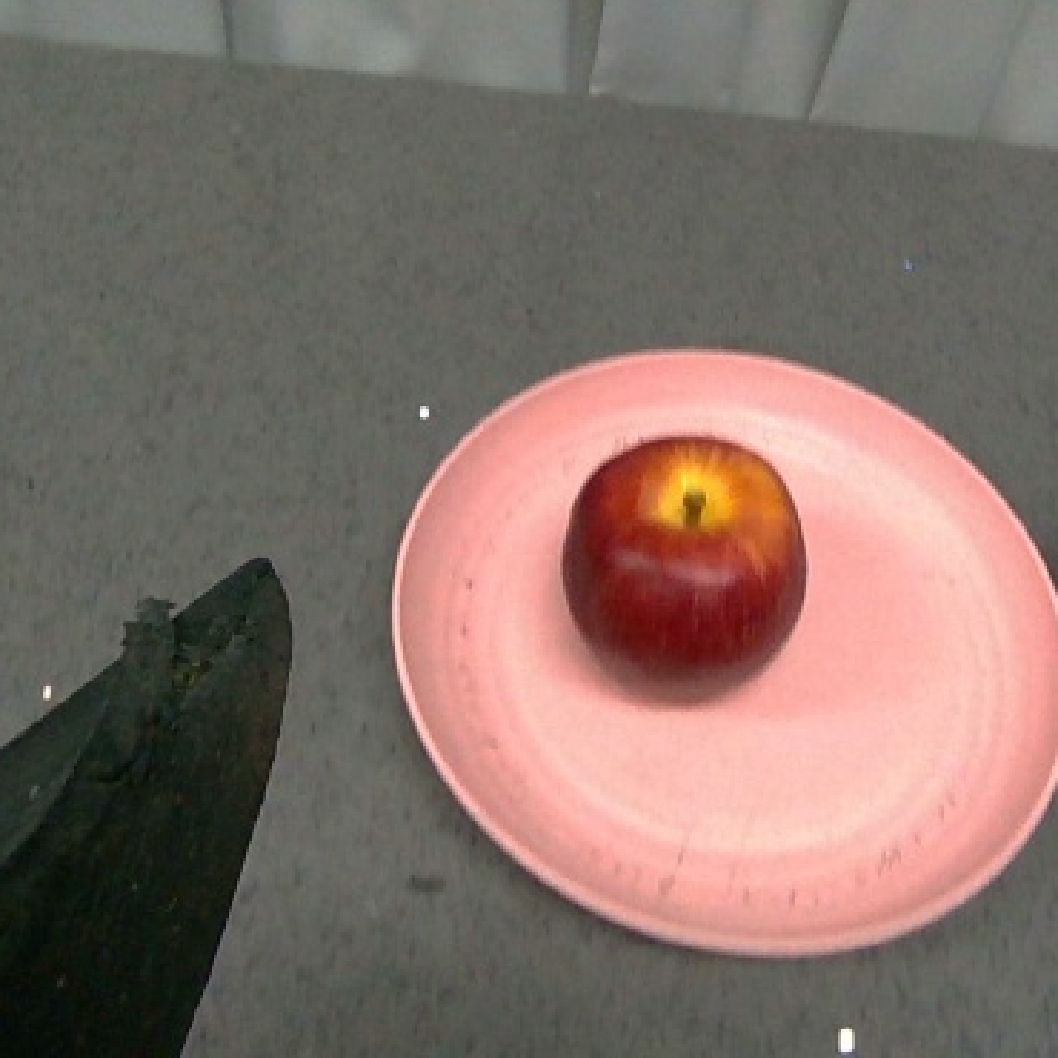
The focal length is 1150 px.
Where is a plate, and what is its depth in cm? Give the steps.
Pixel: (876, 744)
Edge pixels: (422, 498), (1046, 810)
Span in the image = sqrt((1046 - 422)^2 + (810 - 498)^2) = 698 px
Physical span: about 22.4 cm
Depth = focal length * physical span / span in the image = 1150 * 22.4 / 698 = 36.9 cm
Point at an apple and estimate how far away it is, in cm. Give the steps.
Pixel: (684, 553)
Edge pixels: (684, 438), (684, 684)
Span in the image = 684 - 438 = 246 px
Physical span: about 7.6 cm
Depth = focal length * physical span / span in the image = 1150 * 7.6 / 246 = 35.5 cm
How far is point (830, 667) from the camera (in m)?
0.396
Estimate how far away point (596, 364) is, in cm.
44.9
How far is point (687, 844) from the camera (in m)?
0.347
